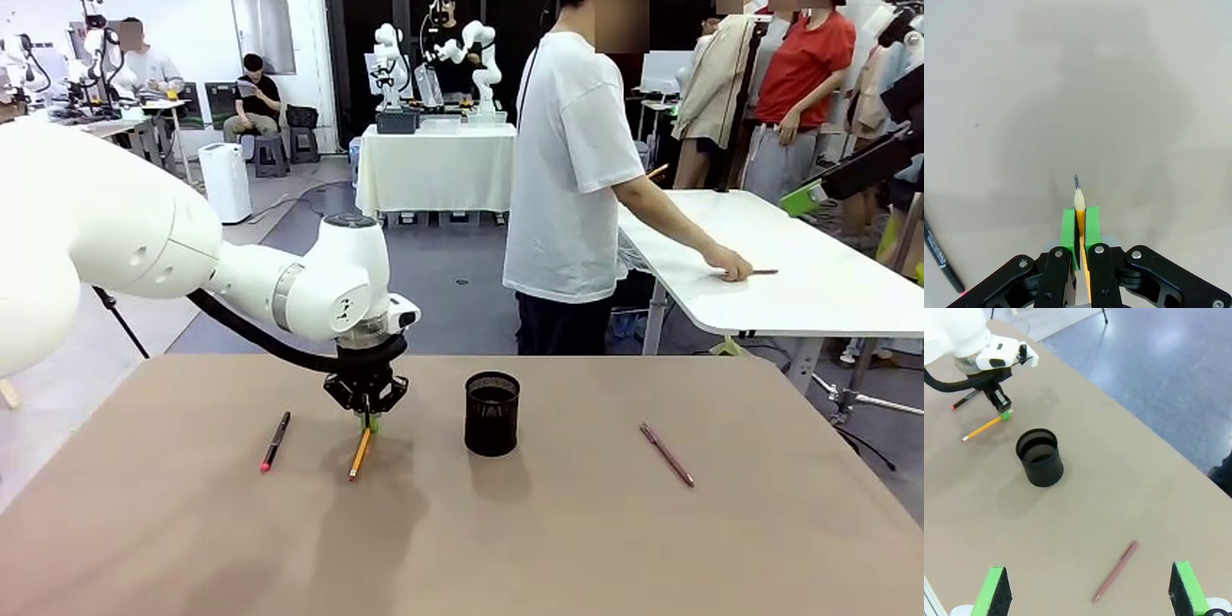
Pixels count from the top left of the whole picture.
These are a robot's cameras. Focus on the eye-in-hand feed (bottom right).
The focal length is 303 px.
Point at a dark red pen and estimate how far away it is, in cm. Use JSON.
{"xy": [1116, 572], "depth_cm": 54.4}
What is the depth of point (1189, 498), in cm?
60.6
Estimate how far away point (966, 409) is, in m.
0.759
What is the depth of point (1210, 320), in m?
2.423
